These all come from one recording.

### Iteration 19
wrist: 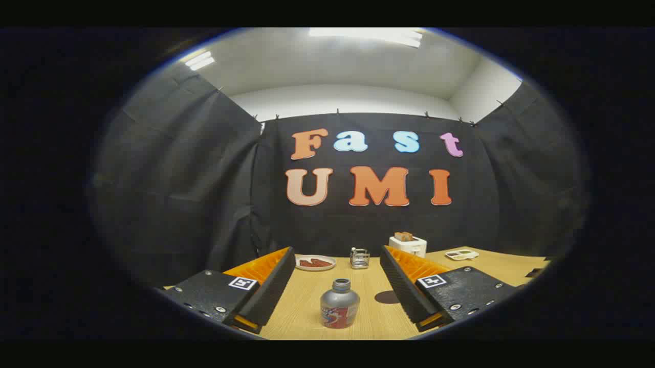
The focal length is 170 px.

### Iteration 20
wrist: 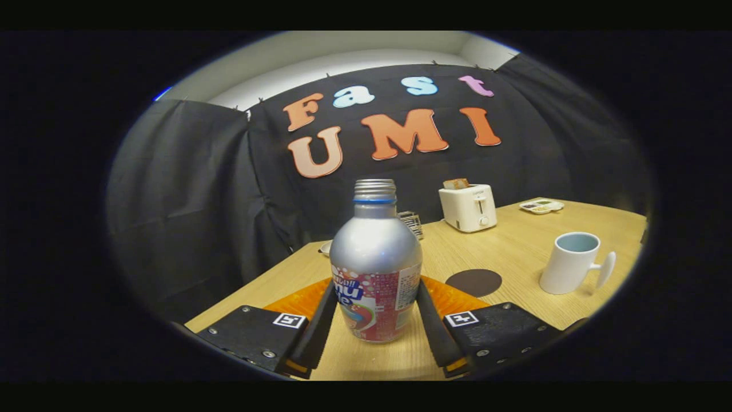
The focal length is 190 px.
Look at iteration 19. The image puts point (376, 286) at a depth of 45.3 cm.

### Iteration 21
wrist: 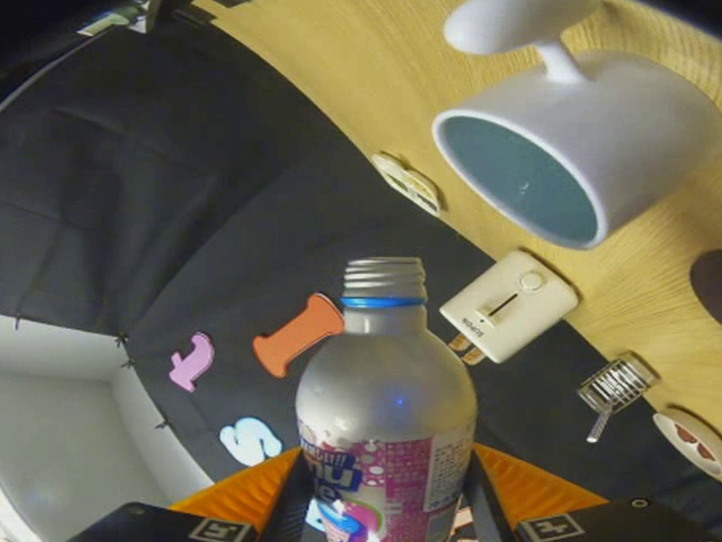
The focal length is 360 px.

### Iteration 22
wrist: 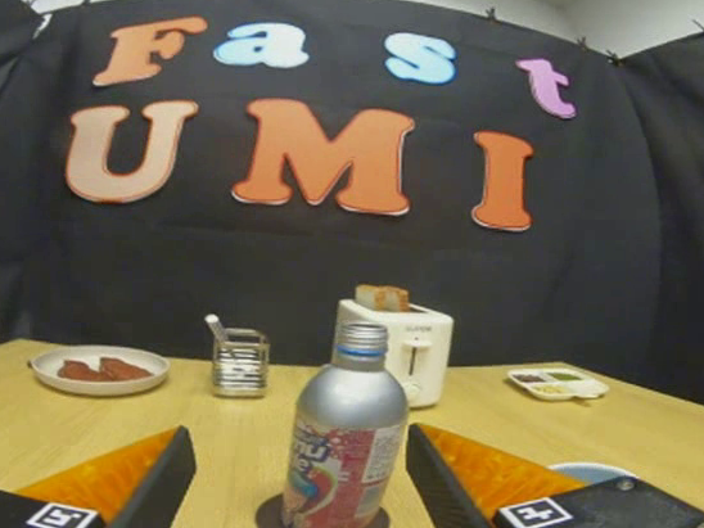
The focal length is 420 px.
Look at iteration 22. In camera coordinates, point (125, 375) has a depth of 48.5 cm.
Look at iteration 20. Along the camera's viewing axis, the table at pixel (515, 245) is 31.6 cm out.
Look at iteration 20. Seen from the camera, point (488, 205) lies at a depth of 44.4 cm.
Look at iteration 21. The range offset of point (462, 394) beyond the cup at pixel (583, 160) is 2.8 cm.
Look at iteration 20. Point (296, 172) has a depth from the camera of 87.1 cm.
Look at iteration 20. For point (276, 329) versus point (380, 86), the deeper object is point (380, 86).
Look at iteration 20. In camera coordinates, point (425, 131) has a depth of 71.2 cm.
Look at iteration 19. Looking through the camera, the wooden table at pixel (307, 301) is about 35.7 cm away.
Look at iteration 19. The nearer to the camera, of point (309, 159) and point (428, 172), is point (428, 172).
